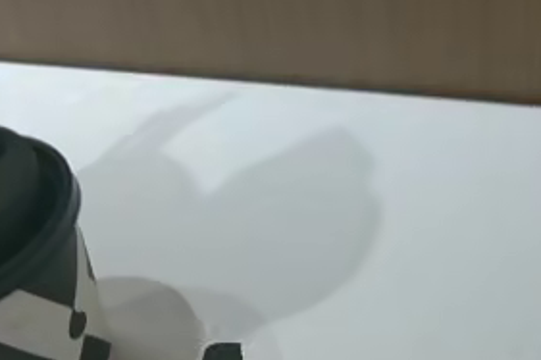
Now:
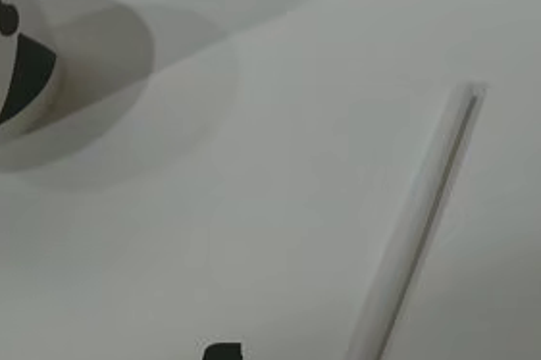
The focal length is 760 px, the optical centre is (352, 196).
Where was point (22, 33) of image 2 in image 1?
[87, 333]
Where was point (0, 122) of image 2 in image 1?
out of view
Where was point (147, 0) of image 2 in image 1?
[192, 284]
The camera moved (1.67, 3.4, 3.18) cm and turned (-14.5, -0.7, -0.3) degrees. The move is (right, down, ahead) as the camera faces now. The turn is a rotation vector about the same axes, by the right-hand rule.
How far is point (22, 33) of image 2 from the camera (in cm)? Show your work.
Match in image 1: (87, 333)
Lens distortion: small
With the camera's turn undone = (87, 333) rotated by (14.5, 0.7, 0.3) degrees = (101, 138)
Disparity in y = 138 - 33 = 105 px
Pixels from centre = 138 - 196 = -58 px
Depth = (focal length · move down - pixels from centre · move ahead) / disparity = (760 · 3.4 - (-58) · 3.18) / 105 = (2584 - (-184.44)) / 105 = 2768.44 / 105 = 26.4 cm
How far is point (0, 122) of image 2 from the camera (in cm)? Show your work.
Match in image 1: out of view, so can't triangulate
Depth ≈ 27.0 cm
